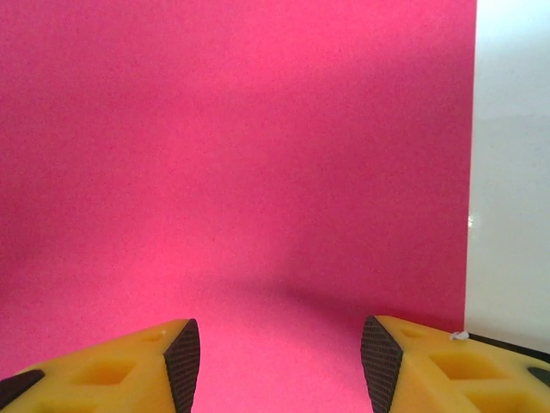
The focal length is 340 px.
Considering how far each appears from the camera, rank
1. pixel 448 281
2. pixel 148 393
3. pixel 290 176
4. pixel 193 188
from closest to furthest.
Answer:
pixel 148 393
pixel 448 281
pixel 290 176
pixel 193 188

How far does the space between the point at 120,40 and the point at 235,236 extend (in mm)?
93

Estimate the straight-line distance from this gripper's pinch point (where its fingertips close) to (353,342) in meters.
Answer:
0.021

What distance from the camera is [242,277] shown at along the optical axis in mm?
117

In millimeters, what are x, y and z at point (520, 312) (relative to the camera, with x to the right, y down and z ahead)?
(55, 23, 75)

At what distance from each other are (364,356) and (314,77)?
0.080m

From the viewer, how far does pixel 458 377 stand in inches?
2.74

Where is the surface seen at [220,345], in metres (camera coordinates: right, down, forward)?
(-0.020, 0.050, 0.124)

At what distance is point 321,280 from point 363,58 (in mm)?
63

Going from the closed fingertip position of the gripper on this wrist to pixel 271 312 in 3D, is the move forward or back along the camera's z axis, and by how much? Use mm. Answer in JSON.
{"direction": "forward", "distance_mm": 18}

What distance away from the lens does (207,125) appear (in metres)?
0.122

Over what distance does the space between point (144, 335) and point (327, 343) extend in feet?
0.171

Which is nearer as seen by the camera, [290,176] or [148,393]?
[148,393]

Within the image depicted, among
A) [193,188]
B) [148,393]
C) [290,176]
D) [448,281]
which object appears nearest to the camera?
[148,393]

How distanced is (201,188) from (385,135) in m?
0.067

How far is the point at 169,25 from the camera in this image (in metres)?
0.126

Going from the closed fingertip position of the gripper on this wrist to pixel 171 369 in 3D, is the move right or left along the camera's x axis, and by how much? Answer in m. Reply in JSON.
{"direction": "left", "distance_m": 0.024}

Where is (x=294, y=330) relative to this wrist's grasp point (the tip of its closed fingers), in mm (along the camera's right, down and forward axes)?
(4, 4, 14)

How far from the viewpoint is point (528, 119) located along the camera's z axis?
2.87 inches

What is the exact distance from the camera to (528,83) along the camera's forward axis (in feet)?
0.238

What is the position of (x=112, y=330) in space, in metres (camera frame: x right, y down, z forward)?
(-0.072, 0.053, 0.149)

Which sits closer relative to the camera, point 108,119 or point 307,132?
point 307,132

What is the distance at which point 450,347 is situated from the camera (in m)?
0.070

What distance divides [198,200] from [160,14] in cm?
7.3

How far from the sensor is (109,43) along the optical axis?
137 mm

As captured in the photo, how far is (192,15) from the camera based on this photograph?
0.122 metres

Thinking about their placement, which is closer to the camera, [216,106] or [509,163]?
[509,163]
